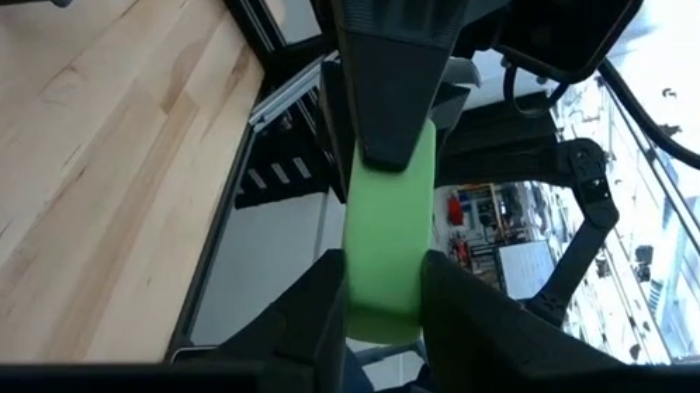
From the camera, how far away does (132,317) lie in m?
0.33

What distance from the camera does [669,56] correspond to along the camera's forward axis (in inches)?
149.12

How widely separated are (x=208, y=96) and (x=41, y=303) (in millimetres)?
276

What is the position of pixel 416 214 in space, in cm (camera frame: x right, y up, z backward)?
(1.6, -0.4, -11.1)

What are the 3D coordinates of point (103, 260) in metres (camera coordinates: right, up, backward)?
(-0.173, -0.045, -0.314)

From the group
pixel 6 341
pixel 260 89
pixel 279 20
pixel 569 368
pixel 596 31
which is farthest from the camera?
pixel 279 20

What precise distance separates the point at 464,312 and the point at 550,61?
0.15 meters

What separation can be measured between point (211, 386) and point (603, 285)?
198.55 inches

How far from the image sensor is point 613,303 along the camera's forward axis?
430.3cm

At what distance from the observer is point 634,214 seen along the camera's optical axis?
421.7 centimetres

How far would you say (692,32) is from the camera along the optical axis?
3614mm

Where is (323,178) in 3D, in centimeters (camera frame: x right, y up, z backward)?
(-4.3, 2.9, -74.9)

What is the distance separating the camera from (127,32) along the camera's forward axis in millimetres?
379

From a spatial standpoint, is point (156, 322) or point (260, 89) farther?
point (260, 89)

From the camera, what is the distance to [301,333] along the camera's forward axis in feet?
0.22

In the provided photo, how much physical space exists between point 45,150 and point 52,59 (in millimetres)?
68

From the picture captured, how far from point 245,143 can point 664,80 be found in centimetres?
443.2

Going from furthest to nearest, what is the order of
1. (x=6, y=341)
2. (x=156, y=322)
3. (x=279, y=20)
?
1. (x=279, y=20)
2. (x=156, y=322)
3. (x=6, y=341)

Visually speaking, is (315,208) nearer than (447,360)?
No

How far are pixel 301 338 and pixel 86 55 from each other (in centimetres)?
35.3

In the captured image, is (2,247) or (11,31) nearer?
(2,247)

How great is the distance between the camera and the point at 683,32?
3.67 meters

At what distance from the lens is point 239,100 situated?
54.1 cm
